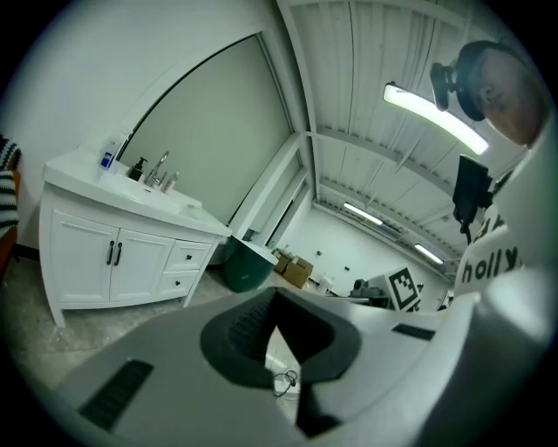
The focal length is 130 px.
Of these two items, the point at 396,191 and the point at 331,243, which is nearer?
the point at 396,191

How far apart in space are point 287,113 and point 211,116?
1262 mm

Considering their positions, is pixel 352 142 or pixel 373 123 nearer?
pixel 373 123

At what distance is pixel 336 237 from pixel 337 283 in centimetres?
151.3

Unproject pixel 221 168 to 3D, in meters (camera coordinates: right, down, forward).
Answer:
(-0.642, -0.612, 1.328)

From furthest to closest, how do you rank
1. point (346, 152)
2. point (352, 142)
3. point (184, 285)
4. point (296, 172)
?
point (296, 172) > point (346, 152) > point (352, 142) > point (184, 285)

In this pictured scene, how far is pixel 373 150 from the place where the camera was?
1570 mm

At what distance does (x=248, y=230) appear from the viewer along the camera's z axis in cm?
259.9

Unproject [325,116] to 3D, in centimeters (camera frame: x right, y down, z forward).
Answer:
(76.2, -175.4, 172.6)

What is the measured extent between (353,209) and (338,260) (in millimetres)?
1791

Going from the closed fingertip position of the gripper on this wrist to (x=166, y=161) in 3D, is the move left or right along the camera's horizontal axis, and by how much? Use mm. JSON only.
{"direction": "left", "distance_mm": 926}

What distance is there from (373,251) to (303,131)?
13.850ft

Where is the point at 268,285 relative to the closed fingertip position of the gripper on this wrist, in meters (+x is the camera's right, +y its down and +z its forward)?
(-0.201, 1.043, 2.117)

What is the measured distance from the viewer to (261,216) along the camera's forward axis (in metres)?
2.567

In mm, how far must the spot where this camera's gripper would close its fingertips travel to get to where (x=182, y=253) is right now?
819

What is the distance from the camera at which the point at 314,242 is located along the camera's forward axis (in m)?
4.297

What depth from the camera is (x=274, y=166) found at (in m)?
1.946

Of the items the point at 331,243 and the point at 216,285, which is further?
the point at 331,243

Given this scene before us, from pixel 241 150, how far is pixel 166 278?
1.476 metres

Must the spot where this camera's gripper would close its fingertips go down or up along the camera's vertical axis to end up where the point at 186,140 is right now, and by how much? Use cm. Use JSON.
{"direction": "up", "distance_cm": 75.7}

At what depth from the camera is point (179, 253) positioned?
0.653 m

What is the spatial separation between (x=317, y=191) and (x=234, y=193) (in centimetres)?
289.8

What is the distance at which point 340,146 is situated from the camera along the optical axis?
2.129m

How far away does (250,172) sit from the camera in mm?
1747

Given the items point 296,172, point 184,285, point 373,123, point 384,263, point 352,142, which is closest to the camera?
point 184,285

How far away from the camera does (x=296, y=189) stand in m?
2.846

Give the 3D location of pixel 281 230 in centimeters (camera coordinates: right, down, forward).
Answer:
(6.0, 18.4, 347.5)
